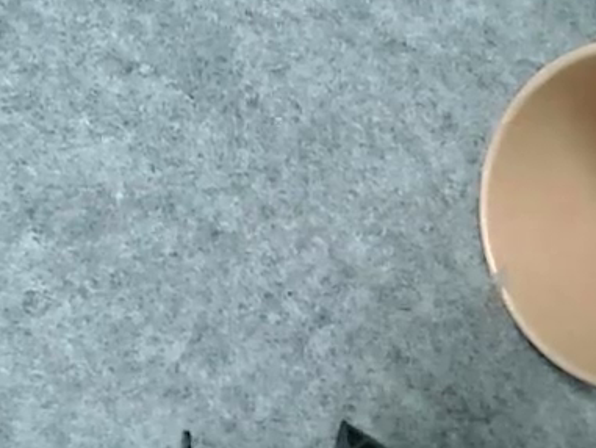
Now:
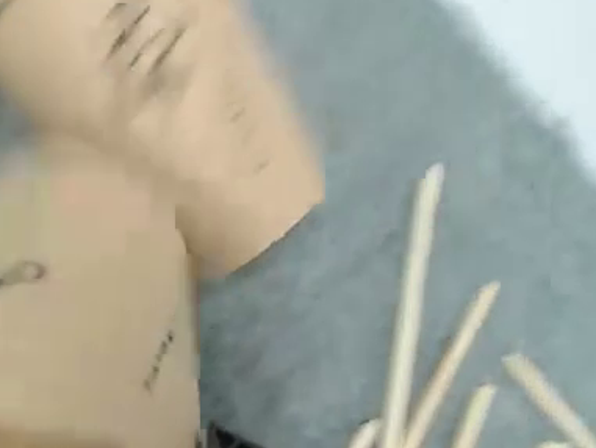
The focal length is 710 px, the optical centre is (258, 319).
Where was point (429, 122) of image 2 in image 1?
out of view
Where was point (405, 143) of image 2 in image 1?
out of view
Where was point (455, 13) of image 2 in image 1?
out of view
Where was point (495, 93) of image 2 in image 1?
out of view
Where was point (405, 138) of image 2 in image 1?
out of view
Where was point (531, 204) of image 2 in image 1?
out of view
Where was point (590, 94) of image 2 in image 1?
out of view
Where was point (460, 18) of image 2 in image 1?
out of view
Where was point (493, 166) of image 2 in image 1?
out of view
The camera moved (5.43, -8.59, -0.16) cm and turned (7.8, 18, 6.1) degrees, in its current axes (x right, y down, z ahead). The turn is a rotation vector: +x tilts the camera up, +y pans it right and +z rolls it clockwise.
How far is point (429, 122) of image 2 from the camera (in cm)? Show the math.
In image 1: out of view, so can't triangulate
Depth by eye ≈ 27.4 cm
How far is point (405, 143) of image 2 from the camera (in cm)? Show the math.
In image 1: out of view, so can't triangulate
Depth by eye ≈ 26.7 cm
